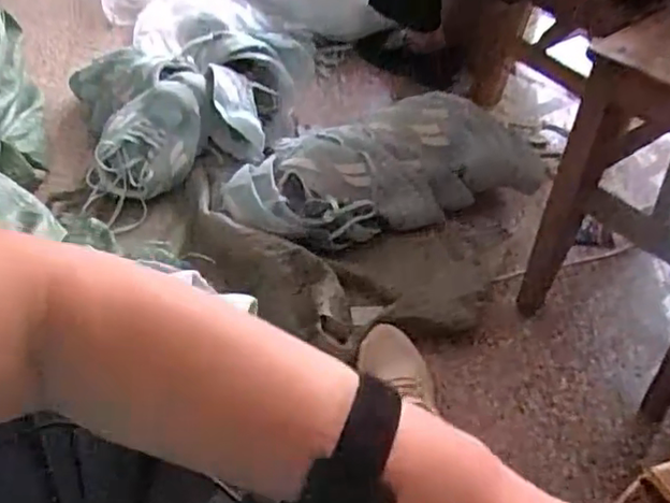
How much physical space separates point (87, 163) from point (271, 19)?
517 mm

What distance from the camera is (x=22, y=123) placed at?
1213 mm

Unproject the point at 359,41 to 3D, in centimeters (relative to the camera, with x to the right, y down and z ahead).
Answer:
(4.4, -45.6, 143.3)

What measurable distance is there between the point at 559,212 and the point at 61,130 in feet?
3.28

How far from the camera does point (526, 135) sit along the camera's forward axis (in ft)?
4.18

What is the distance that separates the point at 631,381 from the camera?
94.8cm

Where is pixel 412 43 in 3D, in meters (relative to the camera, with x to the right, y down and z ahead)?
(0.147, -0.420, 1.349)

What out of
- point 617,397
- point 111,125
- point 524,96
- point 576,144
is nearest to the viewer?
point 576,144

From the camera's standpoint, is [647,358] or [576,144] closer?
[576,144]

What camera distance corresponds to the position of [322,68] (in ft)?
4.84

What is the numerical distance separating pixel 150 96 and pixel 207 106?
0.11 metres

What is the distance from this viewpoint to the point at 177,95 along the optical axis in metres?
1.17

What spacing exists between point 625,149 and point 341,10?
2.530 feet

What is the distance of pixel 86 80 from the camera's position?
1288 millimetres

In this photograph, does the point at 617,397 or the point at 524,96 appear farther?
the point at 524,96

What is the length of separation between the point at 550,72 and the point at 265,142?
0.54 m

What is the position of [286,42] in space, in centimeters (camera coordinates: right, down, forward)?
(-10.6, -43.4, 134.9)

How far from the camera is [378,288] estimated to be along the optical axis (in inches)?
38.90

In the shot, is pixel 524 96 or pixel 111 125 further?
pixel 524 96

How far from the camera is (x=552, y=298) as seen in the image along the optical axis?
1.03m

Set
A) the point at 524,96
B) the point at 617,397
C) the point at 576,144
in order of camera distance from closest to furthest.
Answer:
the point at 576,144 < the point at 617,397 < the point at 524,96

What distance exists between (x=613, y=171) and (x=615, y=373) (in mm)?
369

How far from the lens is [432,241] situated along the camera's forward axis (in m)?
1.04
